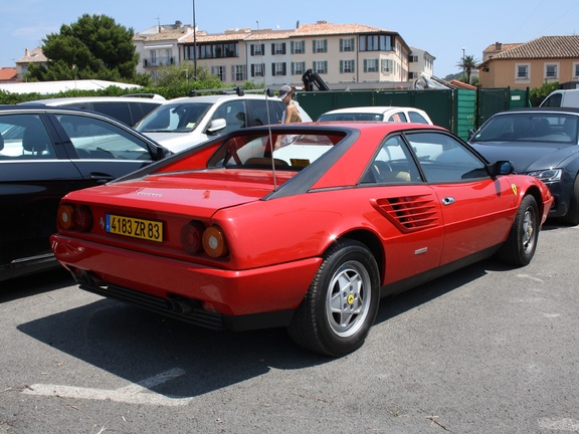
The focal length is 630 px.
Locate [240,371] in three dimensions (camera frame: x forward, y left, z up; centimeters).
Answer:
(376, 29, -92)

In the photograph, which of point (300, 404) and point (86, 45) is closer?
point (300, 404)

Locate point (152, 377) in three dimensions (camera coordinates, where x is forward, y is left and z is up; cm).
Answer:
(365, 79, -93)

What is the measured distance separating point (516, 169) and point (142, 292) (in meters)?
5.69

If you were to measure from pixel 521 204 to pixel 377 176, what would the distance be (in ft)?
7.36

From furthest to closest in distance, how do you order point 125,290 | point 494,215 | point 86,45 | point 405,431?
point 86,45 → point 494,215 → point 125,290 → point 405,431

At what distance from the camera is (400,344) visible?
4165 mm

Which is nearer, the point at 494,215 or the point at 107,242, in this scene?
the point at 107,242

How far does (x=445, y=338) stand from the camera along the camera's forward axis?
426cm

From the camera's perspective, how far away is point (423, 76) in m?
24.9

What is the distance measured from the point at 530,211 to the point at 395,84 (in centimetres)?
6829

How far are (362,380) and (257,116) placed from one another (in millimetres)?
7620

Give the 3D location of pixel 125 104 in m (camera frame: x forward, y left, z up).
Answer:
(11.58, 3.02, 2.06)

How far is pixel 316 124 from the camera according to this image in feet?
16.1

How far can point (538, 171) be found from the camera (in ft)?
26.2

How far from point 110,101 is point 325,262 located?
8.74 meters

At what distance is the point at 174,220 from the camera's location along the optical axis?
3.56 meters

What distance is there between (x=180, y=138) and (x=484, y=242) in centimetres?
526

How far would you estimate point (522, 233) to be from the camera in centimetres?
595

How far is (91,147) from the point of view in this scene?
19.5 feet

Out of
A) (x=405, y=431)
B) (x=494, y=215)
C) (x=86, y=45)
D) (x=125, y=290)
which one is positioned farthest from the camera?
(x=86, y=45)

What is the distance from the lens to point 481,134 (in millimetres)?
9738

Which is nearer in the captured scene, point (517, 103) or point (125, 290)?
point (125, 290)
